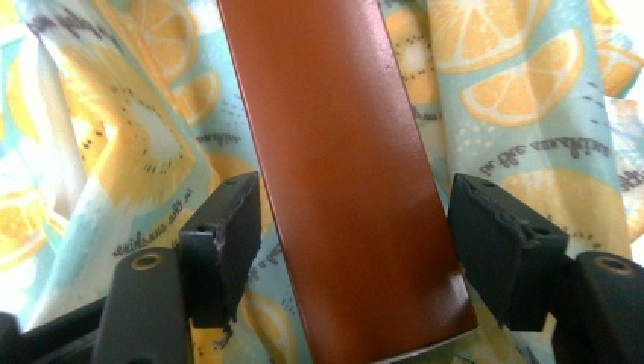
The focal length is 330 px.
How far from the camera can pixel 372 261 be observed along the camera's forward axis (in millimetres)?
85

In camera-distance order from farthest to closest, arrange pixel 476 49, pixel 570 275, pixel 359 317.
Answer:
pixel 476 49, pixel 359 317, pixel 570 275

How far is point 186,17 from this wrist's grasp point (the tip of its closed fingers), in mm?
112

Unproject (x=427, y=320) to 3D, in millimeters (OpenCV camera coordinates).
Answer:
(27, 35, 83)

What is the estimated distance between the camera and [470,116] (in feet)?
0.352

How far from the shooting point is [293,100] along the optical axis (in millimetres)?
89

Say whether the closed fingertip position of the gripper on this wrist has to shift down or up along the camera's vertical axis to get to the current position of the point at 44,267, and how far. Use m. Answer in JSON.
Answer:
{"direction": "down", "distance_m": 0.026}

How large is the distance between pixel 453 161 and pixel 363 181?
4.2 centimetres

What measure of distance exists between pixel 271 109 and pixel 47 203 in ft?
0.321

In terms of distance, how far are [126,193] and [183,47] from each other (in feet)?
0.311

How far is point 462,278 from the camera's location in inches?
3.37

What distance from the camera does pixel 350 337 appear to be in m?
0.083

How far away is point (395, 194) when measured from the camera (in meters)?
0.087

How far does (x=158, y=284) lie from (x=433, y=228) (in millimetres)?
66

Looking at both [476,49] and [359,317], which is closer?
[359,317]

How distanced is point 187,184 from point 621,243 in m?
0.117

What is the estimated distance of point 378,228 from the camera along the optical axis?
86mm

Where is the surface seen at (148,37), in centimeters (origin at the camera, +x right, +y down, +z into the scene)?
(-7.7, -6.4, 14.5)

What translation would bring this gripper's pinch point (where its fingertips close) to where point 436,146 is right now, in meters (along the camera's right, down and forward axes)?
(0.044, -0.023, 0.038)

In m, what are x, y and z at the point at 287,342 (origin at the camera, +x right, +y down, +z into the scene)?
(-0.013, 0.063, 0.129)

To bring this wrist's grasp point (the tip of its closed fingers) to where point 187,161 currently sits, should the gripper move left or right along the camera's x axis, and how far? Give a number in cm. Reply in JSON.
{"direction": "left", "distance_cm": 5.3}

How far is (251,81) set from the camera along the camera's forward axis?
0.291ft

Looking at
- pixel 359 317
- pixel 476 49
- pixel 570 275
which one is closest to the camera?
pixel 570 275

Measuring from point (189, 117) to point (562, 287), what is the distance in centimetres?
14.0

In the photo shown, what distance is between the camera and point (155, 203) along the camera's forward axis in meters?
0.091

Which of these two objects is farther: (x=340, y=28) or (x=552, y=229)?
(x=340, y=28)
